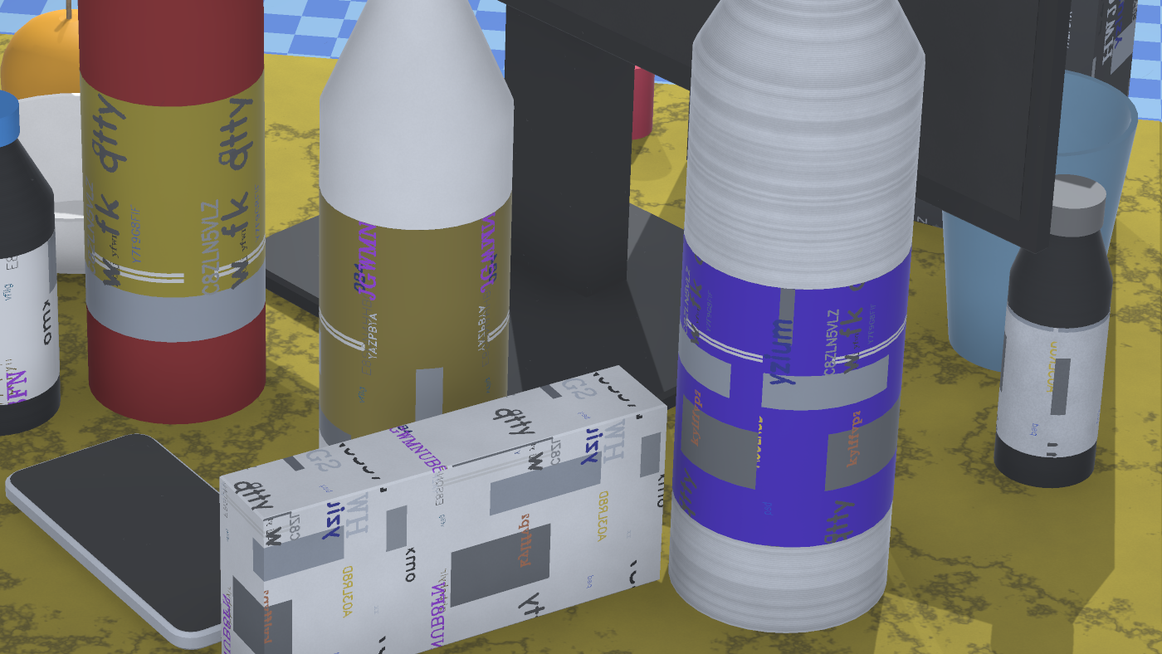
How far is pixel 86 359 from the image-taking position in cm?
194.1

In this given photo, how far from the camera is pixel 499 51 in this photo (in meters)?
3.722

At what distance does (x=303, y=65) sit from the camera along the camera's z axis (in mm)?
2196

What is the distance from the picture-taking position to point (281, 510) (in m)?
1.684

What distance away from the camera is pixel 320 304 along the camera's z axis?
1786 millimetres

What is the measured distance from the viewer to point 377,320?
1759 mm

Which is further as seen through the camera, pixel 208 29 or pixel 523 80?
pixel 523 80

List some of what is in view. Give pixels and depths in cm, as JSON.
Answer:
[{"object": "box", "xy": [446, 523], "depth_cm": 172.7}, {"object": "bottle", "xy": [1056, 345], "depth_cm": 183.8}]

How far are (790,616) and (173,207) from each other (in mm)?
308

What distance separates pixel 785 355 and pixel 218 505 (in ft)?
0.855

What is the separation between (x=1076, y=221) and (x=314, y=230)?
1.261ft

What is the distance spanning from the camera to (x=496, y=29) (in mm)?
3759

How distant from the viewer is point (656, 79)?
3687mm

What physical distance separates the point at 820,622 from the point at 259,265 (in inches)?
11.59

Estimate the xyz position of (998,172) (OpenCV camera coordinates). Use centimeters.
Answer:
(16.3, -6.0, 175.5)

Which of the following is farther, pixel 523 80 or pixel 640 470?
pixel 523 80

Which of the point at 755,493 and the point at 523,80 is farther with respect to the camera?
the point at 523,80

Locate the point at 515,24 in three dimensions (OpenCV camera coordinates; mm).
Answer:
(-28, -132, 1954)
